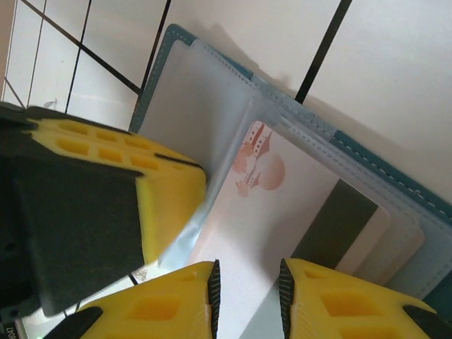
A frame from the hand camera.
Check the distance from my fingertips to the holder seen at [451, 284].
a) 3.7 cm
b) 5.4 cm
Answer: b
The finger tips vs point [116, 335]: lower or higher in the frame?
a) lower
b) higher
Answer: b
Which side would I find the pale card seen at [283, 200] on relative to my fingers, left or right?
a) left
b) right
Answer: b
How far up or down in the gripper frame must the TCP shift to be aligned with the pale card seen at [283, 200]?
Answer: Up by 1.9 cm
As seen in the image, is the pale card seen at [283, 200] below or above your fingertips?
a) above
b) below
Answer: a
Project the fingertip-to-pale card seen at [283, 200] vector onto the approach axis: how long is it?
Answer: 1.4 cm
